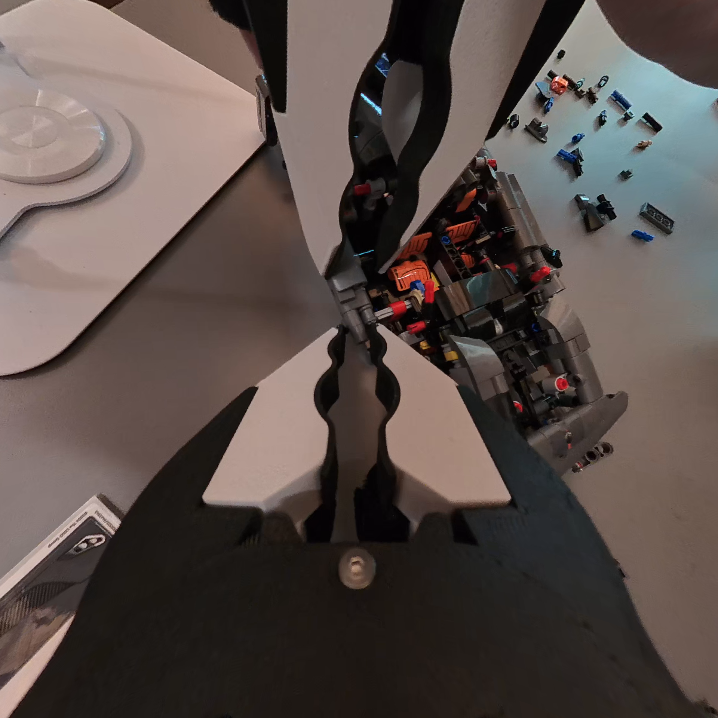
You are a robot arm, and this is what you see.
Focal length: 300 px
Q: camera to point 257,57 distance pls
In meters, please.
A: It's roughly 0.099 meters from the lens.
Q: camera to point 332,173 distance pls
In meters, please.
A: It's roughly 0.096 meters from the lens.
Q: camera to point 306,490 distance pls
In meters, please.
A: It's roughly 0.068 meters from the lens.
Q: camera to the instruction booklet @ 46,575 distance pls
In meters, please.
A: It's roughly 0.117 meters from the lens.
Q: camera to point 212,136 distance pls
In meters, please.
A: It's roughly 0.192 meters from the lens.
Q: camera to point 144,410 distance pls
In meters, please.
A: It's roughly 0.142 meters from the lens.
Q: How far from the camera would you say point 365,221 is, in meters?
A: 0.158 meters from the camera.
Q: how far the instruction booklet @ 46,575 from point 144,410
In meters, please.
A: Somewhere around 0.068 meters.
